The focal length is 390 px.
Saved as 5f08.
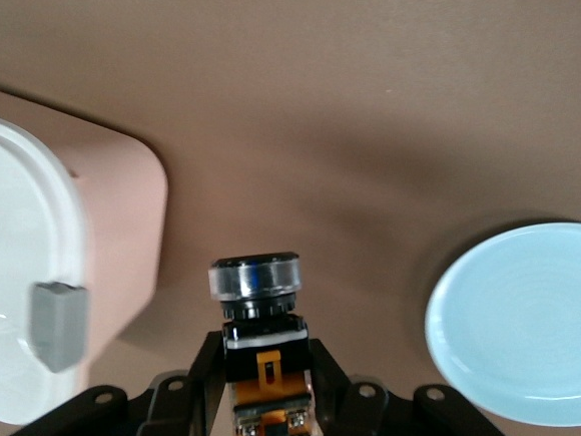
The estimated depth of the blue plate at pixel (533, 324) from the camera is 32 cm.
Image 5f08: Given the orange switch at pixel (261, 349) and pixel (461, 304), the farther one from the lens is pixel (461, 304).
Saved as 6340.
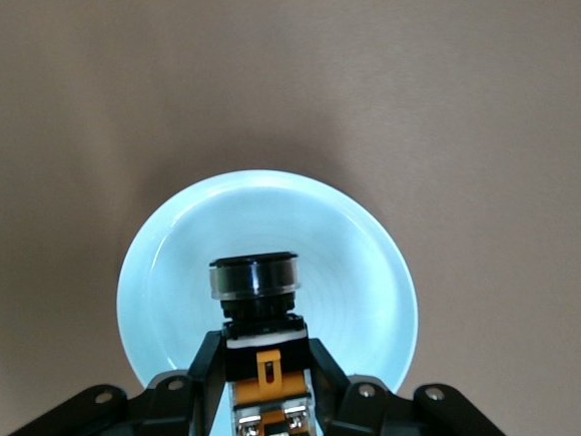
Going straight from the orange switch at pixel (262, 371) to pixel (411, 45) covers 19 cm.
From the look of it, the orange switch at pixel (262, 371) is 13 cm from the camera.
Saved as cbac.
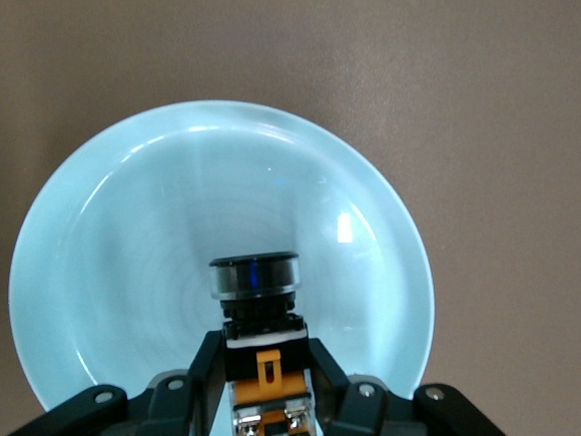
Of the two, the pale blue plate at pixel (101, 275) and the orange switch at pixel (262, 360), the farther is the pale blue plate.
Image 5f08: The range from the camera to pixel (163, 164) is 37 cm.
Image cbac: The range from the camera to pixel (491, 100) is 17 cm.
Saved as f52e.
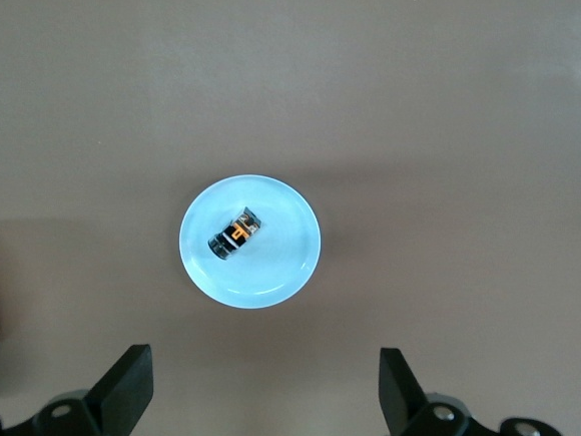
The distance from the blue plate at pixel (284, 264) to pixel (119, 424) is 42 cm.
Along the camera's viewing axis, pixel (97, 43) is 45 cm out.
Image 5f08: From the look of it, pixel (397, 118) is 30 cm from the camera.
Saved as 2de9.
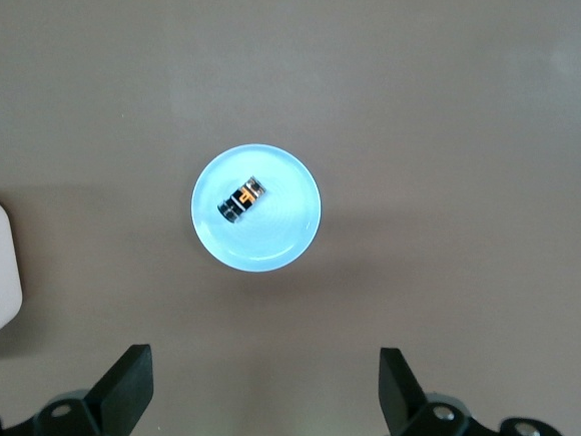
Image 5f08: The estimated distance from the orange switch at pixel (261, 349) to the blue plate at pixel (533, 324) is 29 cm.
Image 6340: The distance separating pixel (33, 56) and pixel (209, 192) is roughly 14 cm.
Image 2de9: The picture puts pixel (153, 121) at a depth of 54 cm.
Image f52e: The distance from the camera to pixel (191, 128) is 49 cm.
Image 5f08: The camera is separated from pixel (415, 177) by 31 cm.
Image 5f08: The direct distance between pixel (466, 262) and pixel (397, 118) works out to 13 cm.
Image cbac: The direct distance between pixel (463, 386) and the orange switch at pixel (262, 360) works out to 12 cm.
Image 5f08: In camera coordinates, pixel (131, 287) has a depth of 35 cm.
